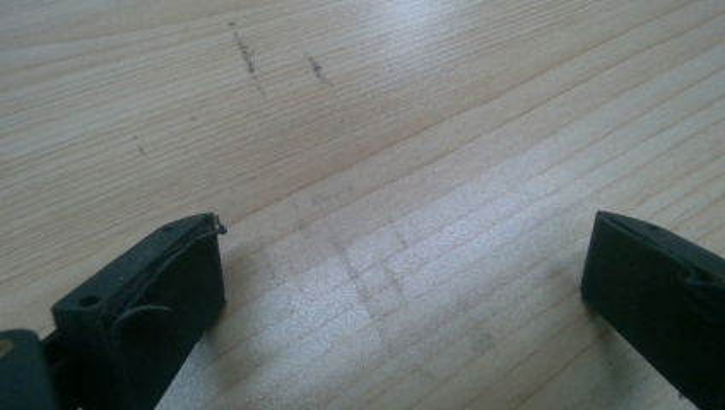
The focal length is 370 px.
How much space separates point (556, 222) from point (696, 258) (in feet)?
0.146

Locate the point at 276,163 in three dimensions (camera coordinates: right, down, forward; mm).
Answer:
(-26, -13, 115)

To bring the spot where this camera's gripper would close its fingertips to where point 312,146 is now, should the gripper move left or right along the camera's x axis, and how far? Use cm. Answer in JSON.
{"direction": "left", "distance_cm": 2.6}

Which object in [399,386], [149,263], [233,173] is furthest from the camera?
[233,173]

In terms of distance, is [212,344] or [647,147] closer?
[212,344]

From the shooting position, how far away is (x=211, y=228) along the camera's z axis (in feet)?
0.270

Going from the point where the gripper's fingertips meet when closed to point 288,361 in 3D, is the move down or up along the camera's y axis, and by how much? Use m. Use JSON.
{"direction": "down", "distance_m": 0.032}

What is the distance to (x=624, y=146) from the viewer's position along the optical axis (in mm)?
118

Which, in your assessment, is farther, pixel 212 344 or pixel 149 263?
pixel 212 344

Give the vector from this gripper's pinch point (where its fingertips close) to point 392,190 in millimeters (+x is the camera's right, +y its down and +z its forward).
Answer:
(-1, -11, -2)

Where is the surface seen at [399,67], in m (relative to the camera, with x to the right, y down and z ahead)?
(0.014, -0.049, 0.132)

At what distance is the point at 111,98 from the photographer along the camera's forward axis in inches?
4.96

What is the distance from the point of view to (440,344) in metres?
0.091

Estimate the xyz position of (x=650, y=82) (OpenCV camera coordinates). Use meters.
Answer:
(0.102, -0.043, 0.129)

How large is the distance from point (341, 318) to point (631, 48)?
0.143 meters

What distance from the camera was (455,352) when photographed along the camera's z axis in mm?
91

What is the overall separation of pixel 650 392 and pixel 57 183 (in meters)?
0.170

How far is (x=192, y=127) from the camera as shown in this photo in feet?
0.396

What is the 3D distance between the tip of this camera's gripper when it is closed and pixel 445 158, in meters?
0.026

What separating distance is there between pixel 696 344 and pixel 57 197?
156mm

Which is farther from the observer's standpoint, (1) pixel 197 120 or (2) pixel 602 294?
(1) pixel 197 120

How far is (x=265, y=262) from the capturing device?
101mm

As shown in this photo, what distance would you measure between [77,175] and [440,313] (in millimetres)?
115

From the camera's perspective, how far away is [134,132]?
0.393 feet

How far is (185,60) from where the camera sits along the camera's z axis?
5.25 inches

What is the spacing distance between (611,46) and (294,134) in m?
0.121

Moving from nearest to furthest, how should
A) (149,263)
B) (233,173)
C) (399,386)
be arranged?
(149,263) < (399,386) < (233,173)
